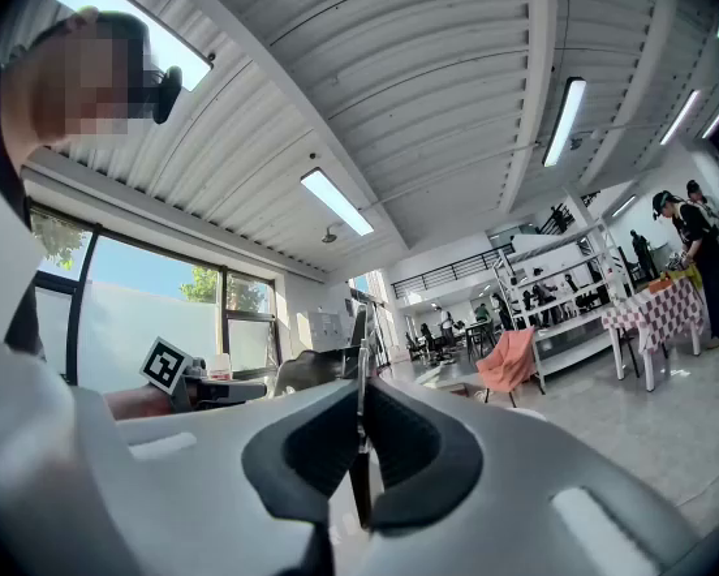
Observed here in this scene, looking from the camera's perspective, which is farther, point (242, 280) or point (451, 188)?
point (242, 280)

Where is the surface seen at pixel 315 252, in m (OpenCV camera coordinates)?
(-0.754, -0.614, 3.291)

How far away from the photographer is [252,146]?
1.32 m

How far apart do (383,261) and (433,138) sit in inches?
91.32

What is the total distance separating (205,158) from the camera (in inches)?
49.46

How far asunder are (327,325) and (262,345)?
1074 millimetres

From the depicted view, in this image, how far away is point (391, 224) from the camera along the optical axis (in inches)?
102.96

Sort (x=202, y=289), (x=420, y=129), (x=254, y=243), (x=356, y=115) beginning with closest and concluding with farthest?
(x=356, y=115) < (x=420, y=129) < (x=202, y=289) < (x=254, y=243)

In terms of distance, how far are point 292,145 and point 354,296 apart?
13.744ft

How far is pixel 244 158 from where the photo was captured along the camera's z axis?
1402 millimetres

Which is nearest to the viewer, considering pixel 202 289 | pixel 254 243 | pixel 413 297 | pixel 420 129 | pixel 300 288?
pixel 420 129

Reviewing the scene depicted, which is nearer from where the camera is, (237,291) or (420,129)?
(420,129)

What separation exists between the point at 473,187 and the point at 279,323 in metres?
3.59

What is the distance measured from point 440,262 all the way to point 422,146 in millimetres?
4661

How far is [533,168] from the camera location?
1960mm

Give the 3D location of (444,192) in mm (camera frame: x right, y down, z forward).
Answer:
(1163, -1313, 2365)

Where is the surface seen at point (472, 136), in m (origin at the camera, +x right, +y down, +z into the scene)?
(1.162, -1.580, 1.528)

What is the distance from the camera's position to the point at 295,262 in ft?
11.05

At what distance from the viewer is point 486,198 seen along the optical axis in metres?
2.60

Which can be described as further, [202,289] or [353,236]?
[353,236]

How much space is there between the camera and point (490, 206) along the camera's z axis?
2848mm

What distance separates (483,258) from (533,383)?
442.9 centimetres

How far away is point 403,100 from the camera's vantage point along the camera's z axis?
1177mm
